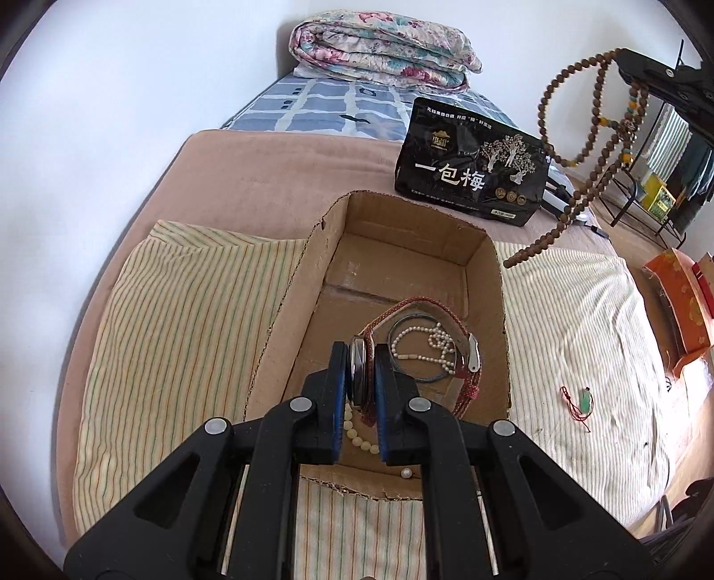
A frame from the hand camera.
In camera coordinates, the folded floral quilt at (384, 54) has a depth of 76.3 cm.
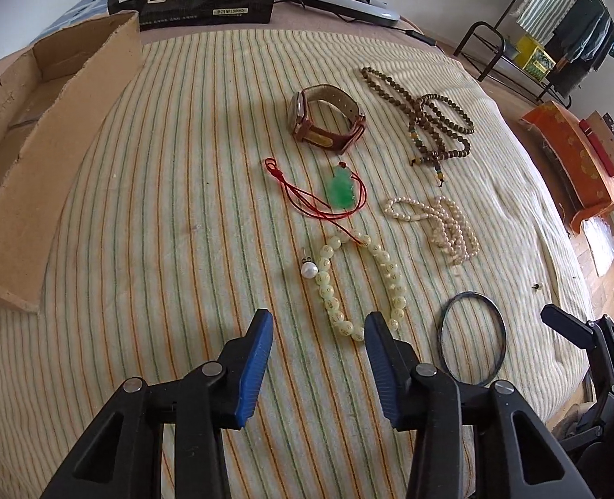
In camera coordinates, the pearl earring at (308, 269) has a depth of 14.4 cm.
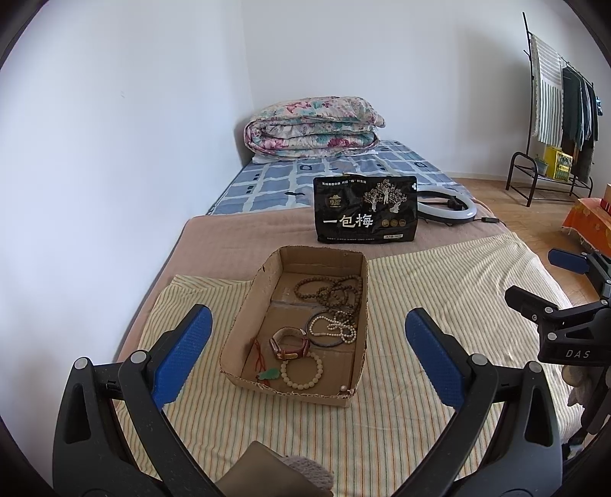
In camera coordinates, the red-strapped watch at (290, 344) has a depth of 33.0 cm.
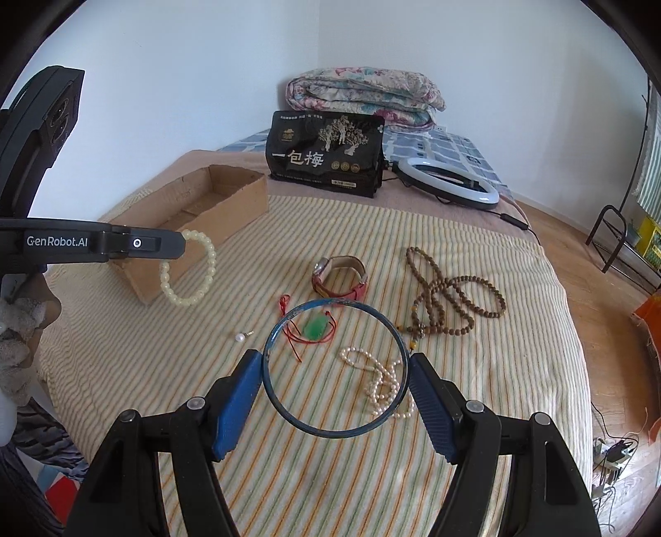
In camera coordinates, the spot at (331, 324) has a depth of 24.7 cm.
